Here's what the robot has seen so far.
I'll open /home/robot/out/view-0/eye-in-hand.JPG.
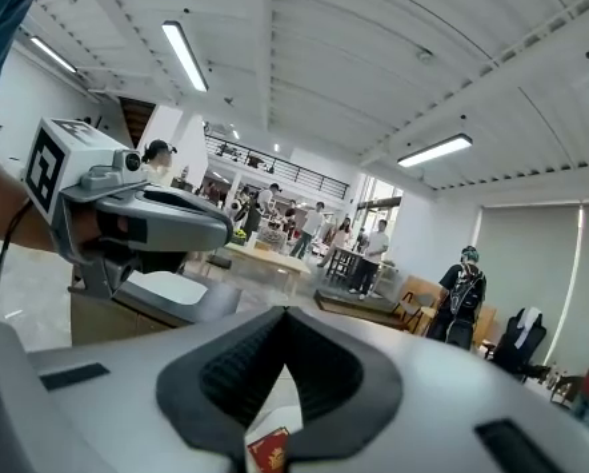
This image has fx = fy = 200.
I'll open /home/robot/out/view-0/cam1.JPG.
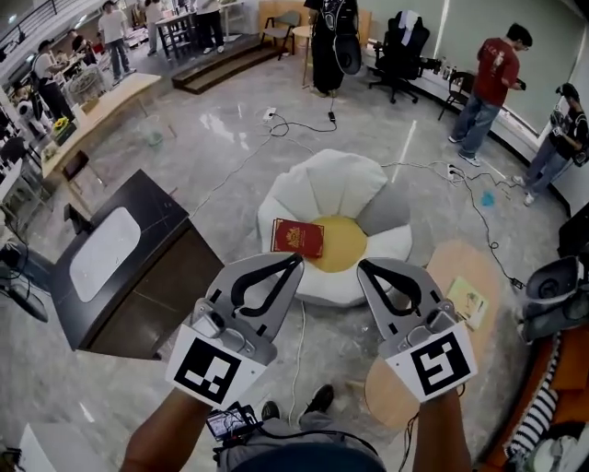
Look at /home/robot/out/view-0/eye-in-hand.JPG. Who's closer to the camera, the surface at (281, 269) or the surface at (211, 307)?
surface at (211, 307)

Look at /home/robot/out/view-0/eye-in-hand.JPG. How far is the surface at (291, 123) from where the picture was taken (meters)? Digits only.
3.11

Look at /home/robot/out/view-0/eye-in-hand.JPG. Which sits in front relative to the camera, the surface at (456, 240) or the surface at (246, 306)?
surface at (246, 306)

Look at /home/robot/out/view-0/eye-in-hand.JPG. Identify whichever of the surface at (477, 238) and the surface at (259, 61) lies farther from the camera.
surface at (477, 238)

